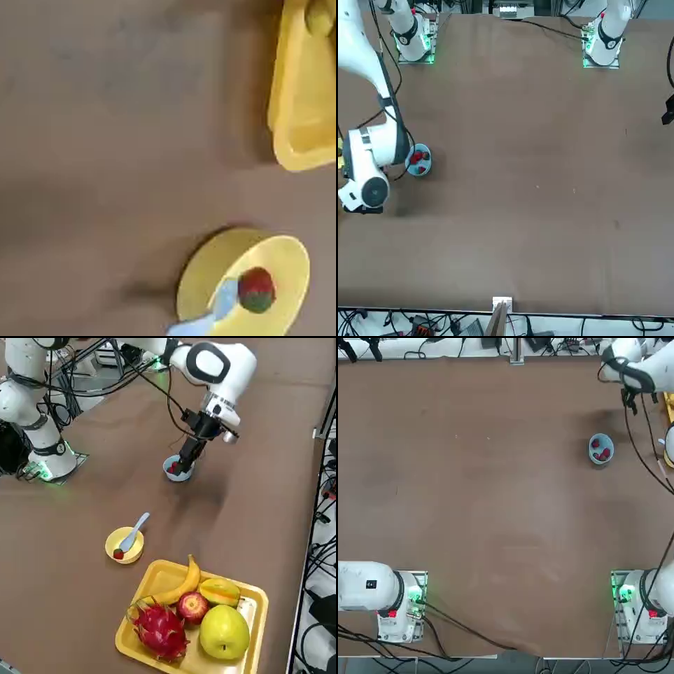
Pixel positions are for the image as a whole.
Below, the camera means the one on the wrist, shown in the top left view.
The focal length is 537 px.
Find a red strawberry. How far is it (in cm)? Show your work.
Pixel: (257, 289)
Edges: (256, 267), (256, 313)
Apparent span = 313 − 267 = 46 px
Physical span ≈ 3.8 cm
Depth = focal length × physical span / apparent span = 537 × 3.8 / 46 = 44.4 cm
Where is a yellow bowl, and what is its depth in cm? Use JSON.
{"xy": [274, 310], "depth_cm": 45.8}
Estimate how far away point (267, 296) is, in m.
0.445
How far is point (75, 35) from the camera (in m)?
0.286
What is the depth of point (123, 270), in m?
0.381
